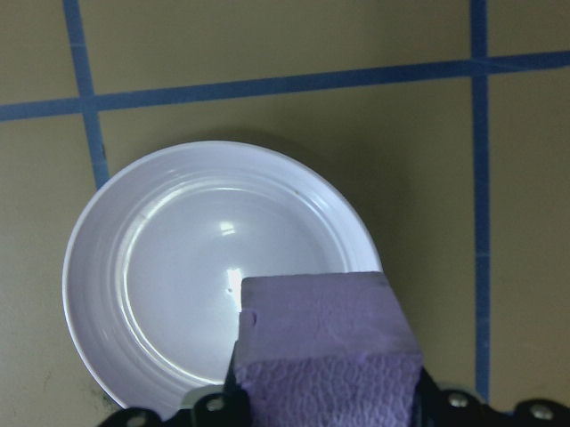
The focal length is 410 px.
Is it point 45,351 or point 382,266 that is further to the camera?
point 45,351

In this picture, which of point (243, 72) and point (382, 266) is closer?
point (243, 72)

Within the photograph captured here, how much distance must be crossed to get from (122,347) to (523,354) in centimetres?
27.2

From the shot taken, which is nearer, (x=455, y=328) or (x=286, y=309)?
(x=286, y=309)

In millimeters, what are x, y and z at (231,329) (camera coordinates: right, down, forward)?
(-40, 81, 280)

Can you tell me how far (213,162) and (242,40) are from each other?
0.075 meters

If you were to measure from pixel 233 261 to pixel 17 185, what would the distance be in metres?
0.150

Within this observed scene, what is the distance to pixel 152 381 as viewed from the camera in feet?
0.920

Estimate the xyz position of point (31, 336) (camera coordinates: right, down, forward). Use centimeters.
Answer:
(-18.3, 8.9, 28.9)

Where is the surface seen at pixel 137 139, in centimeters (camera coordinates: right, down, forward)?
(-9.6, -4.5, 26.0)

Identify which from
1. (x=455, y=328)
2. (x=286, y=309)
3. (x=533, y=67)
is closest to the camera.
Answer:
(x=286, y=309)

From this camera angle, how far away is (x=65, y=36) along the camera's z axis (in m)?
0.249

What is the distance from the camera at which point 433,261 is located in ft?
0.885

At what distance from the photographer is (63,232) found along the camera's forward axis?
0.273 m

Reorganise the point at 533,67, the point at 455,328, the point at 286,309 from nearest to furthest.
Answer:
the point at 286,309 < the point at 533,67 < the point at 455,328

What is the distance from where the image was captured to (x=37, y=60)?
0.252 metres

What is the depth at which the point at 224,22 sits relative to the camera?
244 mm

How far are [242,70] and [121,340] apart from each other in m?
0.193

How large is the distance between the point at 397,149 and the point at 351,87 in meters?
0.048

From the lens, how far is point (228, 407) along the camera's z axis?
0.108m

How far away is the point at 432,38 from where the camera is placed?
0.796ft

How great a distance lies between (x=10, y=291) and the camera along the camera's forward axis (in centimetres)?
28.3

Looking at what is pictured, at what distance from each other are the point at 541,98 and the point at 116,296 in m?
0.295
